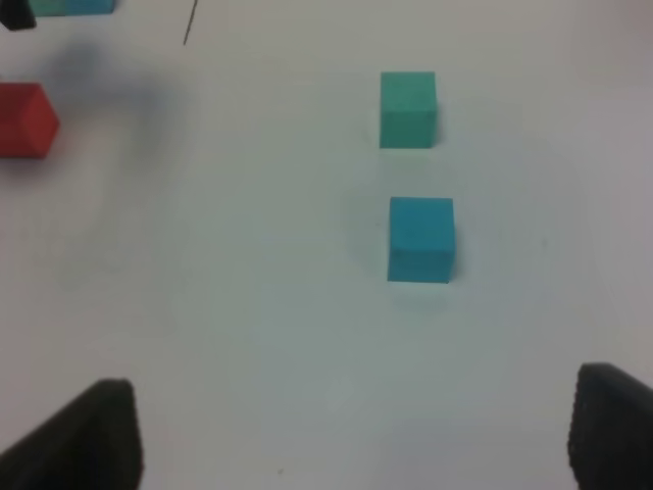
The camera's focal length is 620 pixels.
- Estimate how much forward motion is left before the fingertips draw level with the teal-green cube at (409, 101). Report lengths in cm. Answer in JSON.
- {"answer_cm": 35.3}
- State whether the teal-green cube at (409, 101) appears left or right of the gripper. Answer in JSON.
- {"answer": "right"}
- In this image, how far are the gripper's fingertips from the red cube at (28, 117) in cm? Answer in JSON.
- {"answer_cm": 42.4}
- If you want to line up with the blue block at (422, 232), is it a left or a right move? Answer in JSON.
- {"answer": "right"}
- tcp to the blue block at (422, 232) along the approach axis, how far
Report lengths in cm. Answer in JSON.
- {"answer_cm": 25.4}
